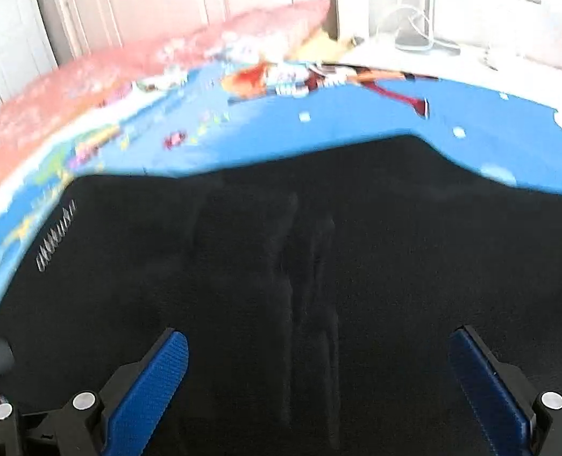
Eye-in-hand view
Looking at the point at (x=340, y=236) and the point at (x=363, y=69), the one further back is the point at (x=363, y=69).
Looking at the point at (x=267, y=231) and the point at (x=114, y=183), the one further back is the point at (x=114, y=183).
Looking at the point at (x=362, y=362) and the point at (x=450, y=257), the one further back is the point at (x=450, y=257).
The point at (x=435, y=346) sits 15.3cm from the camera.
The distance separating the point at (x=114, y=183) and the point at (x=363, y=69) is roughly 38.2cm.
